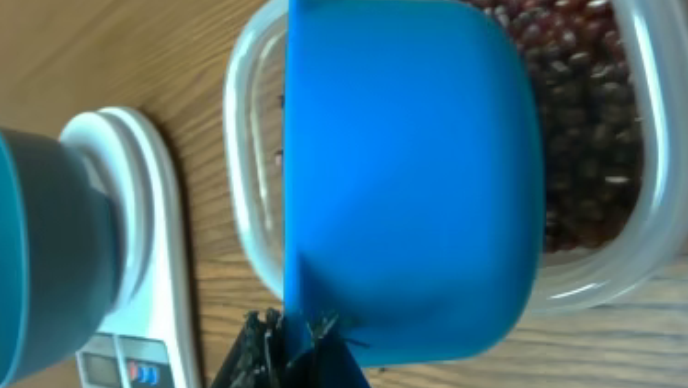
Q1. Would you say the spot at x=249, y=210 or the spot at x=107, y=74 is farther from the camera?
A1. spot at x=107, y=74

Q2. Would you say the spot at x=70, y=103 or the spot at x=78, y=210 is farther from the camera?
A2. spot at x=70, y=103

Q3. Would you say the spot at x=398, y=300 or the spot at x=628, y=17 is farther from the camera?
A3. spot at x=628, y=17

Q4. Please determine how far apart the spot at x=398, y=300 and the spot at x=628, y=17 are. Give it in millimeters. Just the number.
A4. 87

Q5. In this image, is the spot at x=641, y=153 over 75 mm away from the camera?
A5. Yes

